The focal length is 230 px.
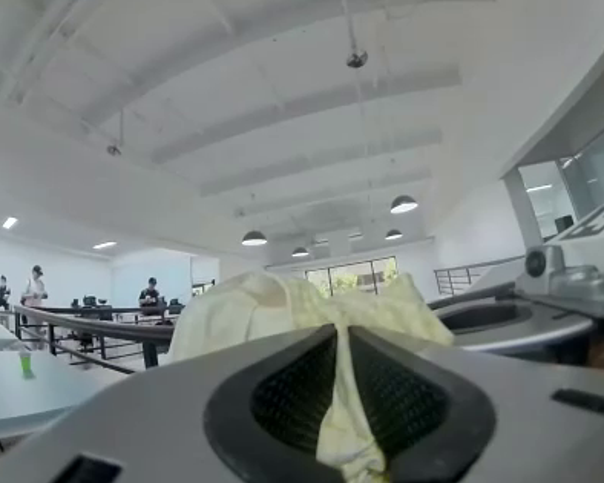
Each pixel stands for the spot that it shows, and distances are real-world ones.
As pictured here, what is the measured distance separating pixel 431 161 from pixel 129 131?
20.070ft

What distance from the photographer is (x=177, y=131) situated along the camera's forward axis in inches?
135.86

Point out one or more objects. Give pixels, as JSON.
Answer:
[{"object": "fabric", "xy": [338, 391]}]

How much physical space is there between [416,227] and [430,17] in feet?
19.245

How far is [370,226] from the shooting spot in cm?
692.8

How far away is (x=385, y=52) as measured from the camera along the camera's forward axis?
2.227 m

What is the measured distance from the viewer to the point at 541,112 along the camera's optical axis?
130.2cm

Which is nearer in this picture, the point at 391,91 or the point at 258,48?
the point at 258,48

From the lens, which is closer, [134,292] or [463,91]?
[463,91]

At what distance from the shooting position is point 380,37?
200.5cm

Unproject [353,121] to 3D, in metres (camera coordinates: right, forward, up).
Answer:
(0.838, 3.554, 2.042)

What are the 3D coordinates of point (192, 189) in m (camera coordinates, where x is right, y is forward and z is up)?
(-2.539, 5.108, 1.145)

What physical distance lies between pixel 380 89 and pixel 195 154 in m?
3.436

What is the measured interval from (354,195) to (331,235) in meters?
1.614

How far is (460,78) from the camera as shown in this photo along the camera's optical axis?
8.137 ft

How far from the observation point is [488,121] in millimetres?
2268

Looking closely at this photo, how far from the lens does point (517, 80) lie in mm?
1446

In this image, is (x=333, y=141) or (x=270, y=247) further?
(x=270, y=247)
